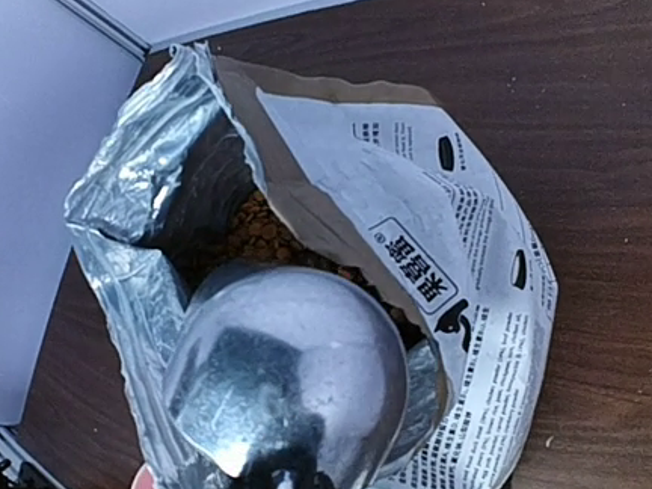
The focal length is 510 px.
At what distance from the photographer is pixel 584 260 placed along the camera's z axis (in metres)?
0.37

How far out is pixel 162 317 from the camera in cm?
20.3

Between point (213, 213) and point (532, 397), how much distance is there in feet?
0.63

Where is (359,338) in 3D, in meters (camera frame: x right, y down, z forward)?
(0.007, 0.020, 0.107)

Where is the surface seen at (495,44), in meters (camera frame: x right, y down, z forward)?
(0.175, -0.198, 0.472)

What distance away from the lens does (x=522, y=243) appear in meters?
0.23

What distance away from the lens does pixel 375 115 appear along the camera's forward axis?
0.24 m

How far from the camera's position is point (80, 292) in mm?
696

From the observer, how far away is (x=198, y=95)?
0.615 feet

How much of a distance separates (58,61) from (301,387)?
0.85m

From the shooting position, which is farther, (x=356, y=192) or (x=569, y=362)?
(x=569, y=362)

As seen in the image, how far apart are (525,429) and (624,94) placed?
12.39 inches

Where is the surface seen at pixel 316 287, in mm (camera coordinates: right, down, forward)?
(-2, 9, 113)

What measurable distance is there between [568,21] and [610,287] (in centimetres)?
26.4

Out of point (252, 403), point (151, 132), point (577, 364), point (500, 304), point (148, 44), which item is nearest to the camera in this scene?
point (252, 403)

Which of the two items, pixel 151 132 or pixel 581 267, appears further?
pixel 581 267

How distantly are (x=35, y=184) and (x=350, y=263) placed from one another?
2.470ft

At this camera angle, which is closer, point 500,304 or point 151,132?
point 151,132

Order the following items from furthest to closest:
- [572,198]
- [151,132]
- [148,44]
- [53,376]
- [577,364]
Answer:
1. [148,44]
2. [53,376]
3. [572,198]
4. [577,364]
5. [151,132]

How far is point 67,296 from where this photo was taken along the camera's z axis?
712 mm

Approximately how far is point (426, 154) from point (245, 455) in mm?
174

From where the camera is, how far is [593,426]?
1.065 feet

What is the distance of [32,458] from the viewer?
2.082ft
